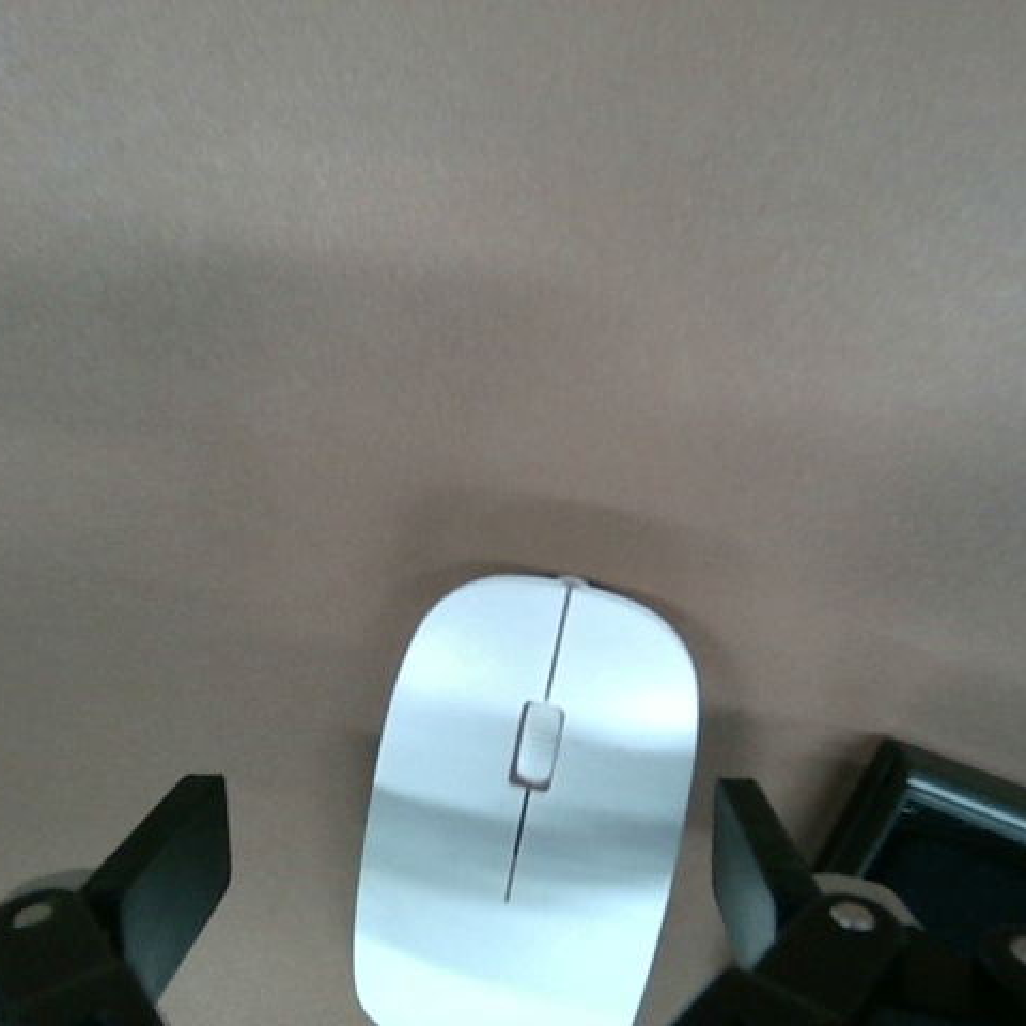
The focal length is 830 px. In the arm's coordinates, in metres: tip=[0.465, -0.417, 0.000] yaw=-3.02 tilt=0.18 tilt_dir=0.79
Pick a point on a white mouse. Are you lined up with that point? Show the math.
White mouse: pixel (531, 802)
Going straight down, the gripper lands at: (472, 835)
Gap right in the picture ≈ 0.014 m
Gap up in the picture ≈ 0.016 m
Picture right, in the arm's axes = (cos(yaw), sin(yaw)) = (cos(-3.02), sin(-3.02)) = (-0.993, -0.121)
Picture up, in the arm's axes = (-sin(yaw), cos(yaw)) = (0.121, -0.993)
Move = gap right × picture right + gap up × picture up = 0.014 × (-0.993, -0.121) + 0.016 × (0.121, -0.993) = (-0.012, -0.018) m
Target = tip + move = (0.465, -0.417) + (-0.012, -0.018) = (0.453, -0.435) m
Length of the move = √((-0.012)² + (-0.018)²) = 0.022 m
Lined up (within 0.02 m)? 0.022 ≥ 0.02, so no
